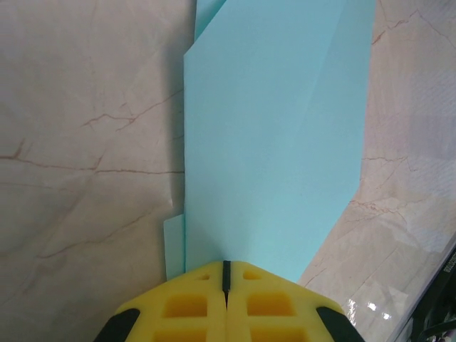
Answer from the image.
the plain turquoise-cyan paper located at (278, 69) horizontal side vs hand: Right
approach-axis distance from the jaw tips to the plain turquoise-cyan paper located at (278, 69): 1.1 in
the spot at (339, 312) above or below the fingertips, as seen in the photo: Below
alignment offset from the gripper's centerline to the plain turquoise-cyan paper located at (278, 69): Right by 0.7 in; up by 2.5 in
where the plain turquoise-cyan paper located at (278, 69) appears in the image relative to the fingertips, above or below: Above
